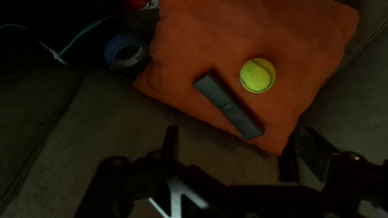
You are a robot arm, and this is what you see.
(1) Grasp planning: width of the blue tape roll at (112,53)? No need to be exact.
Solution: 105 millimeters
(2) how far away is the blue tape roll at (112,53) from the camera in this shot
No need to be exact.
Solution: 511 millimeters
